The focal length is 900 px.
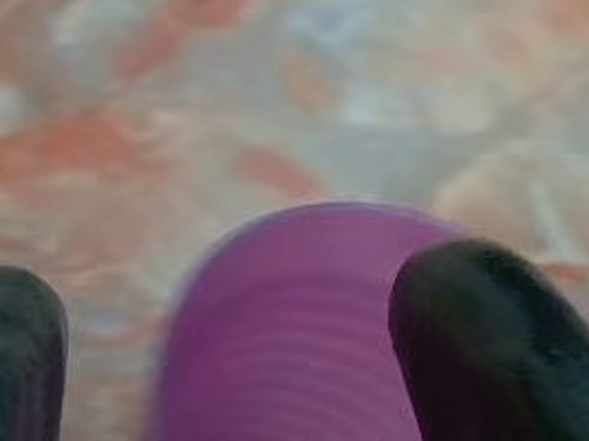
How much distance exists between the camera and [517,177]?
30.9cm

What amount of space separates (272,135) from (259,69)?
29 millimetres

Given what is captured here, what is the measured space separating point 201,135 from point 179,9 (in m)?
0.06

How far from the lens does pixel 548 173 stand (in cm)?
31.6

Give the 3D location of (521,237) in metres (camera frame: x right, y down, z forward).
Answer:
(0.070, 0.006, 0.291)

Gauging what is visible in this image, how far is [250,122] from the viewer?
27.9 cm

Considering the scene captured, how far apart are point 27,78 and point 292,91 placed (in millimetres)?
86

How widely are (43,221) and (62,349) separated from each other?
136mm

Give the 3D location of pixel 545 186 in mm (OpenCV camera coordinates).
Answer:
(82, -11, 311)

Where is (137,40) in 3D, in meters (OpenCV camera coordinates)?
(-0.050, -0.057, 0.284)

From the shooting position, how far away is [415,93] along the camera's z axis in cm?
31.7

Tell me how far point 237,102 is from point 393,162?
0.05 m

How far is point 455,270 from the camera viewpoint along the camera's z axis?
0.326 feet

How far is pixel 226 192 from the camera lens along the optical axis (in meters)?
0.26

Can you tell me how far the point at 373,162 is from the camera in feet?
0.94

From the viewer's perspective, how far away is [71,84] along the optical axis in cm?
26.2

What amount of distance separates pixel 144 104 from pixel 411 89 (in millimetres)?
99

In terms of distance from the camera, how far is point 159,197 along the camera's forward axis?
0.812 ft
